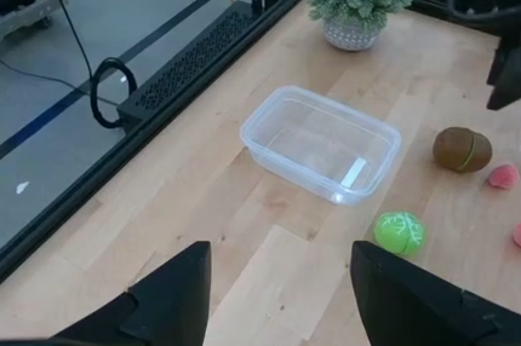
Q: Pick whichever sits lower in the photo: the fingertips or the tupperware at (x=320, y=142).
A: the fingertips
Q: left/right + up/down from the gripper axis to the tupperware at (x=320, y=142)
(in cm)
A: 8.4 cm right, 5.9 cm down
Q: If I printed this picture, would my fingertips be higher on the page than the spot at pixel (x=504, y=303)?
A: yes
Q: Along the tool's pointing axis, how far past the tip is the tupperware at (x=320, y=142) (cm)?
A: 42.1 cm
